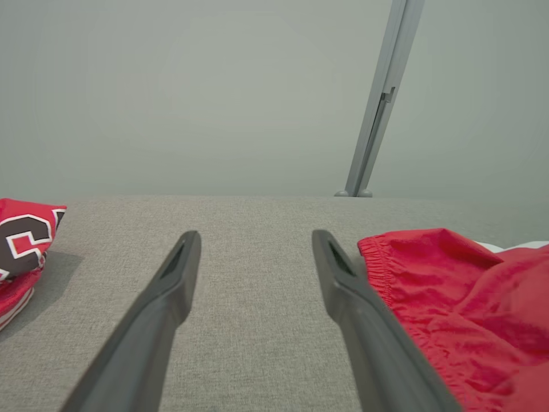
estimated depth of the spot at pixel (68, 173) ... 0.636 m
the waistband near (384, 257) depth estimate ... 0.255 m
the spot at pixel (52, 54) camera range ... 0.522 m
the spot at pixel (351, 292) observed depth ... 0.076 m
